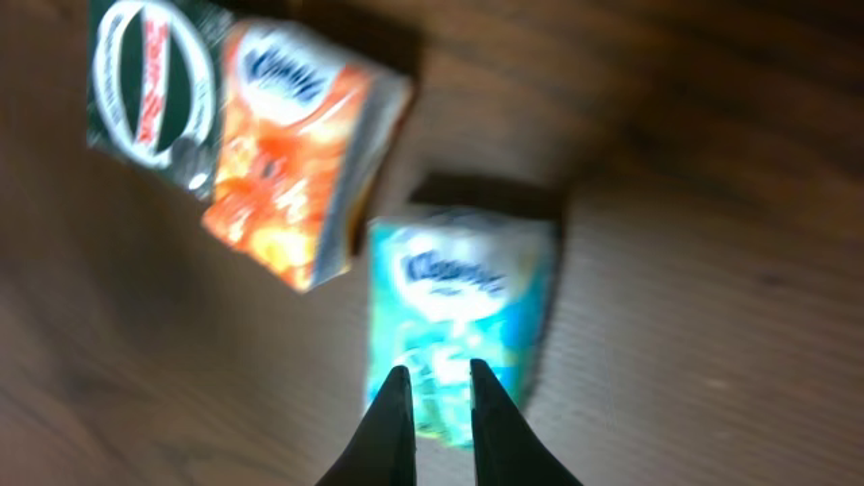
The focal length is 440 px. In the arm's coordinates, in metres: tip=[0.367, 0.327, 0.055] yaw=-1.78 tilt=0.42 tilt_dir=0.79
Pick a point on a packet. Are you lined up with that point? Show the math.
Packet: at (463, 261)
Where the gripper would land: (467, 343)
Error right in the picture ≈ -0.001 m
Error up in the picture ≈ 0.024 m
Picture right, in the arm's axes = (cos(yaw), sin(yaw)) = (cos(-1.78), sin(-1.78)) = (-0.208, -0.978)
Picture up, in the arm's axes = (-sin(yaw), cos(yaw)) = (0.978, -0.208)
Move = error right × picture right + error up × picture up = -0.001 × (-0.208, -0.978) + 0.024 × (0.978, -0.208) = (0.024, -0.004) m
New position = tip + move = (0.367, 0.327) + (0.024, -0.004) = (0.391, 0.323) m
Length of the move = √(0.024² + (-0.004)²) = 0.024 m
Lined up (within 0.02 m)? 0.024 ≥ 0.02, so no
